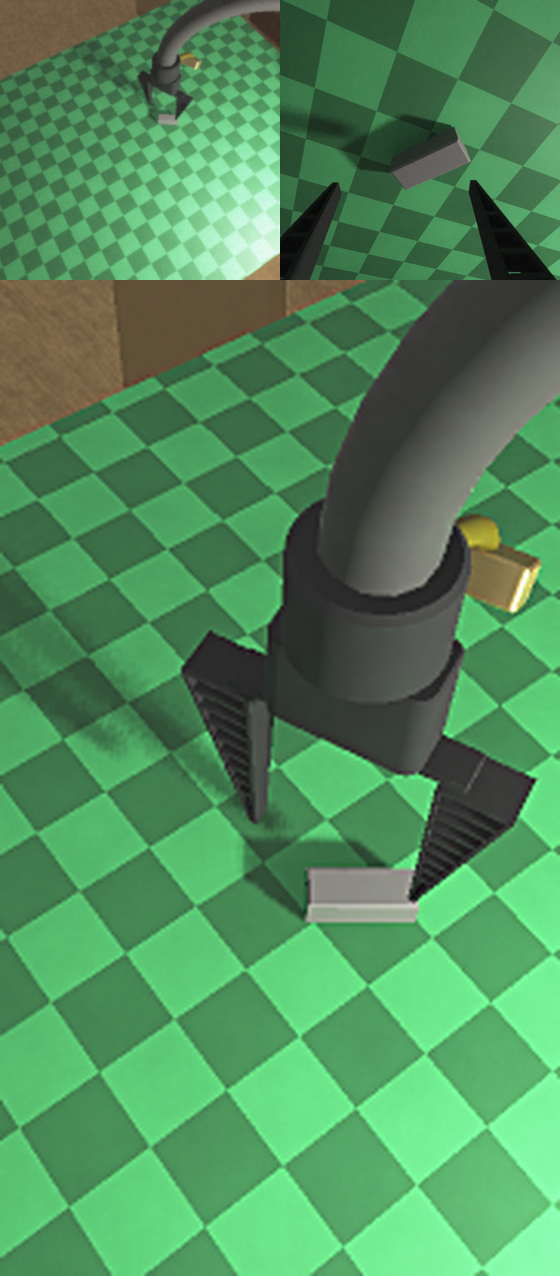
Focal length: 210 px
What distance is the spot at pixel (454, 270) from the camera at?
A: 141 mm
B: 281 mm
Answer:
B
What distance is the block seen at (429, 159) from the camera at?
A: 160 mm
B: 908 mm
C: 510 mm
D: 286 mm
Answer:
A
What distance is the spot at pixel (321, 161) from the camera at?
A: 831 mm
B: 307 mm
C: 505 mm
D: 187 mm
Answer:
D
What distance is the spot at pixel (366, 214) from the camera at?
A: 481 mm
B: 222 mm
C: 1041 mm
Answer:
B
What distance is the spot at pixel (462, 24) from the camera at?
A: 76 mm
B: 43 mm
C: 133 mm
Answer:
C
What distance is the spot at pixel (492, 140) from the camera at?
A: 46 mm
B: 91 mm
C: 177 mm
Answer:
C
